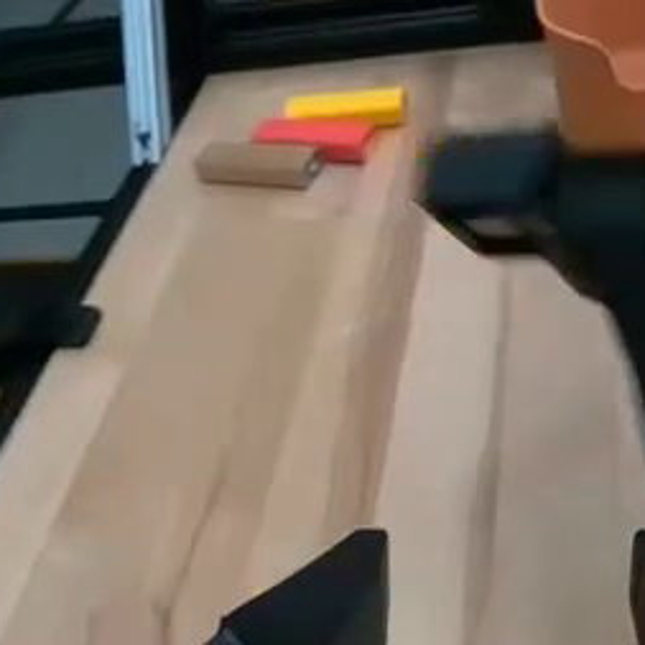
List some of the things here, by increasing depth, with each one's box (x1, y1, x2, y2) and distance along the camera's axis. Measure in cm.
- red block: [252, 120, 375, 163]; 47.9 cm
- brown block: [196, 143, 321, 189]; 48.4 cm
- yellow block: [283, 87, 405, 127]; 49.5 cm

